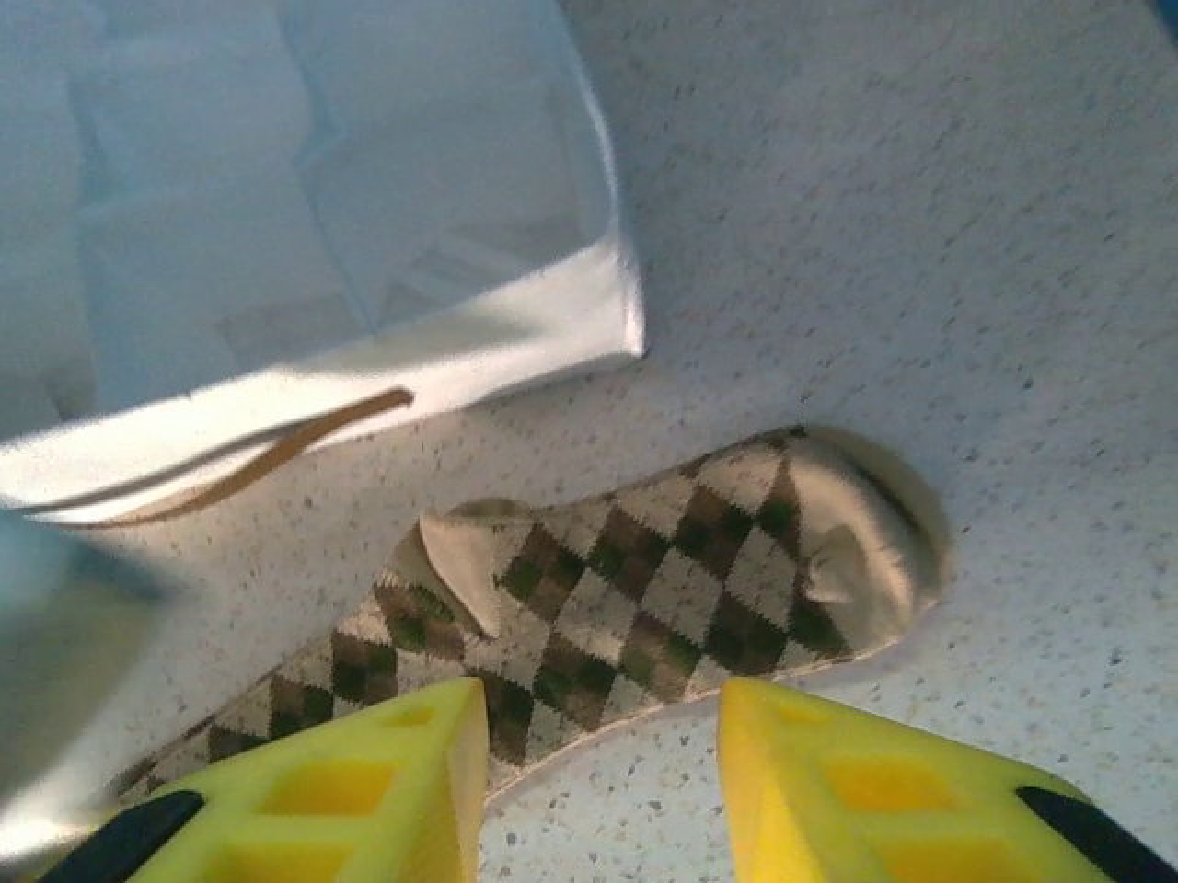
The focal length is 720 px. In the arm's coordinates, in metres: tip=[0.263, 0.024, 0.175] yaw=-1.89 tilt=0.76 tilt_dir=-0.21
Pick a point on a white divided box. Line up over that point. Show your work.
White divided box: pixel (284, 210)
Going straight down, the gripper lands at: (647, 685)
Gap right in the picture ≈ -0.114 m
Gap up in the picture ≈ 0.152 m
Picture right, in the arm's axes = (cos(yaw), sin(yaw)) = (cos(-1.89), sin(-1.89)) = (-0.314, -0.949)
Picture up, in the arm's axes = (-sin(yaw), cos(yaw)) = (0.949, -0.314)
Move = gap right · picture right + gap up · picture up = -0.114 · (-0.314, -0.949) + 0.152 · (0.949, -0.314) = (0.180, 0.060) m
New position = tip + move = (0.263, 0.024) + (0.180, 0.060) = (0.443, 0.084) m
Length of the move = √(0.180² + 0.060²) = 0.190 m
Lined up before the move (within 0.02 m)? 0.190 ≥ 0.02, so no
